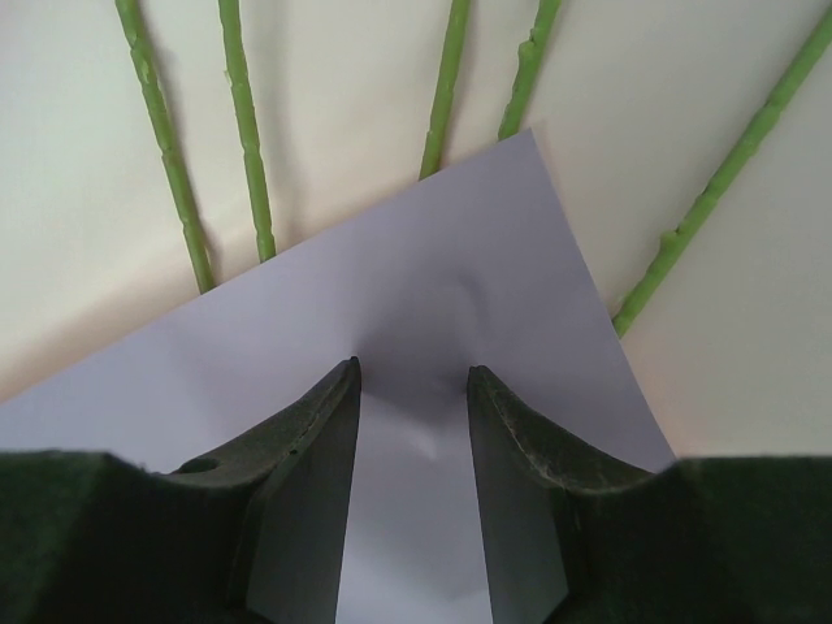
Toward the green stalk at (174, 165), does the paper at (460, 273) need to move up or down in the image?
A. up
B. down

A

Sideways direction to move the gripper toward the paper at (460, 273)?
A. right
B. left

A

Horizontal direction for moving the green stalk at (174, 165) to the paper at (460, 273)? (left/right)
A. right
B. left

A

